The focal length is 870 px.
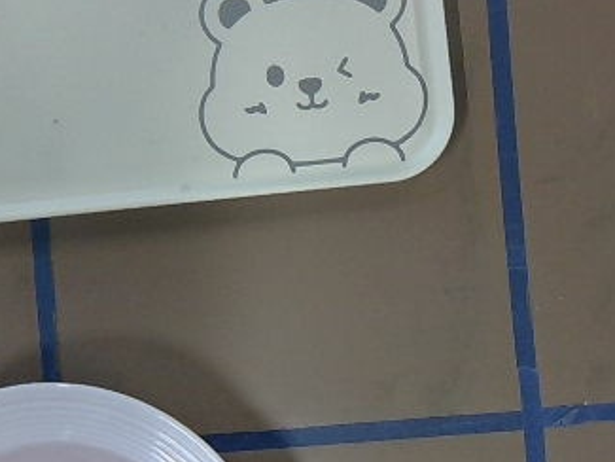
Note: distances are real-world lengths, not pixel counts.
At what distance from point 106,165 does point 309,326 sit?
13.2 cm

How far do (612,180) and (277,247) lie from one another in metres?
0.17

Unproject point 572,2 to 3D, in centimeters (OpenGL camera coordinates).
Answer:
(13.2, 11.5, -42.9)

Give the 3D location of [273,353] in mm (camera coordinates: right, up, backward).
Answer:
(-17, -63, -452)

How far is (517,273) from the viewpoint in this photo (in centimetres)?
43.2

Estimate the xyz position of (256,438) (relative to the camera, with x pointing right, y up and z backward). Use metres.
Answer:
(-0.026, -0.106, -0.453)

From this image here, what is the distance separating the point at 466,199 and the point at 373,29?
0.320 ft

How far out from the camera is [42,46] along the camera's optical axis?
47.2 centimetres

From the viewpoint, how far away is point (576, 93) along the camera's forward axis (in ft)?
1.40

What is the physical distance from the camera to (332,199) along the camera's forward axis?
0.45 metres

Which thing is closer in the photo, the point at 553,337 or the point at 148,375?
the point at 553,337

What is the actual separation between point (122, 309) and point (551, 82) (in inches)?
9.75

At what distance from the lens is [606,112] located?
1.395 feet

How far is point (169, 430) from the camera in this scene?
1.409 feet

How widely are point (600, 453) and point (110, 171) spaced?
28.7 centimetres

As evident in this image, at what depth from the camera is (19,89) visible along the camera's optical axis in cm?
47.4

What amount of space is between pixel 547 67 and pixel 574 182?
0.06 metres

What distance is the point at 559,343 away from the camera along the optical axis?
427mm

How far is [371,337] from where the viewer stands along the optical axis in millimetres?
444
